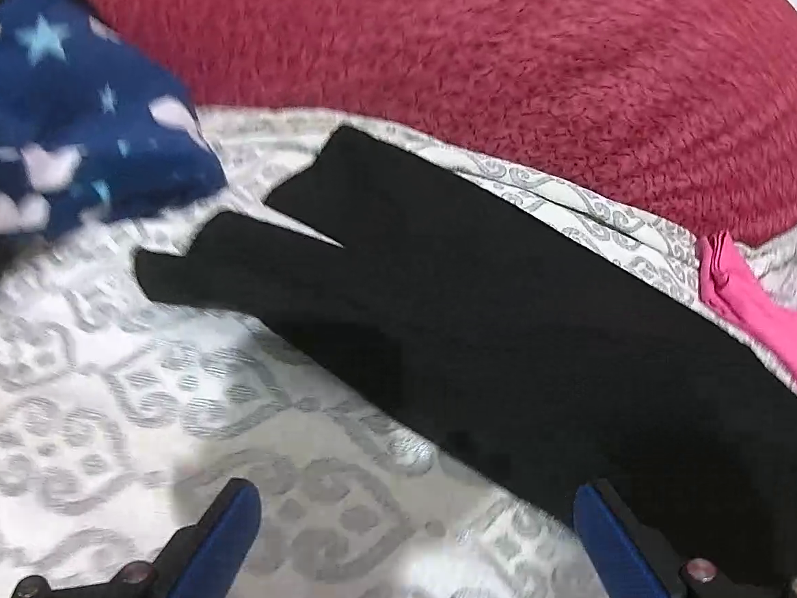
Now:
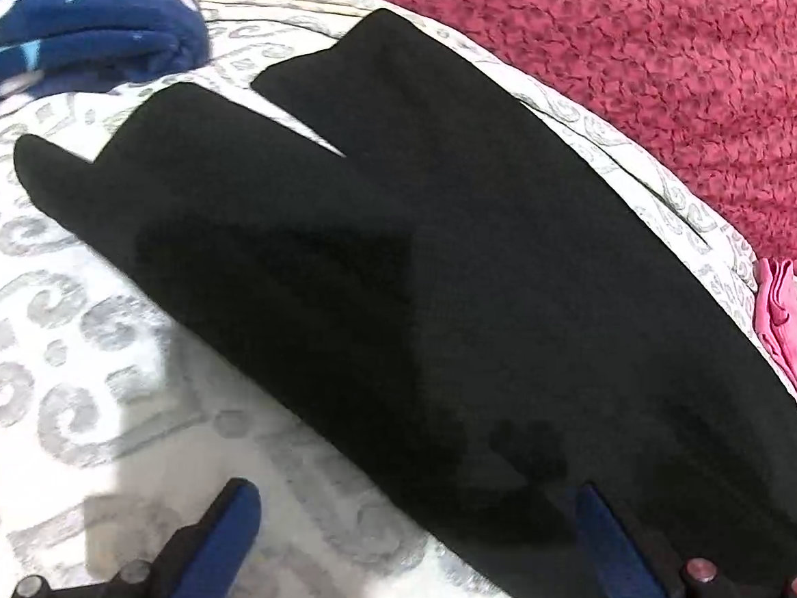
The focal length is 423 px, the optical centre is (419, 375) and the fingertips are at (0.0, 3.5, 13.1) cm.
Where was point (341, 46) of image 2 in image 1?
[320, 161]
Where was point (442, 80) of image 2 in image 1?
[396, 172]
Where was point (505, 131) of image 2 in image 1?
[448, 201]
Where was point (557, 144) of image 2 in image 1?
[491, 198]
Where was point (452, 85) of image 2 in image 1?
[405, 174]
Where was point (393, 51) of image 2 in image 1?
[357, 158]
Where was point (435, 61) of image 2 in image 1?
[389, 158]
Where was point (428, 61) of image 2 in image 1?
[384, 160]
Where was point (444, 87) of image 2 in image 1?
[399, 177]
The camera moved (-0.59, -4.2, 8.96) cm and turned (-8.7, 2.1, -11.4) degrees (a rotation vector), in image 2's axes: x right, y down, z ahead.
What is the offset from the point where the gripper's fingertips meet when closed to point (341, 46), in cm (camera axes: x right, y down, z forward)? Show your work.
In image 1: (320, 161)
Lens distortion: too large to triangulate
Depth ≈ 20.6 cm
Right of the camera ≈ -5.0 cm
Down from the camera ≈ -21.0 cm
From the fingertips = (right, down, depth) − fingertips = (-5.0, -21.0, 20.6) − (0.0, 3.5, 13.1) = (-5.0, -24.5, 7.5) cm
Would the fingertips close on that exact spot? no
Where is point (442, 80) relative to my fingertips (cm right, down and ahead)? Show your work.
In image 1: (396, 172)
Lens distortion: too large to triangulate
Depth ≈ 21.7 cm
Right of the camera ≈ 1.5 cm
Down from the camera ≈ -18.5 cm
From the fingertips = (right, down, depth) − fingertips = (1.5, -18.5, 21.7) − (0.0, 3.5, 13.1) = (1.5, -22.0, 8.6) cm
Would the fingertips close on that exact spot? no
